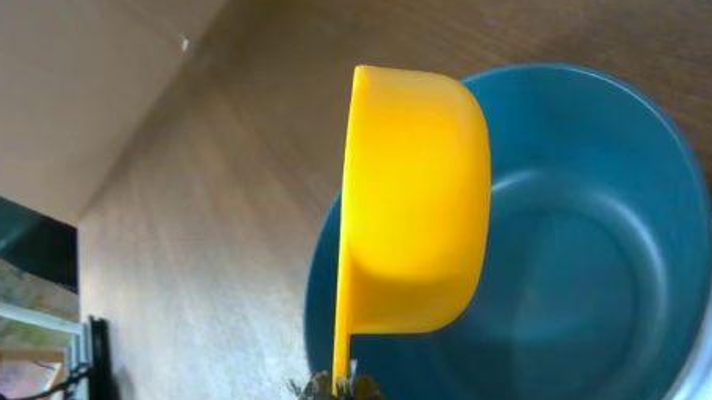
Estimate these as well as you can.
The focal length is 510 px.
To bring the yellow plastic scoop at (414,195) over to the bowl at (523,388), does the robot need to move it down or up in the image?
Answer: Down
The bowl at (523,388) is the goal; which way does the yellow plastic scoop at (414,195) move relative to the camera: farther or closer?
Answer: Farther
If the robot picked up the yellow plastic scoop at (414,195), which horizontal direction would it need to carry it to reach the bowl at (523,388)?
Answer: Right
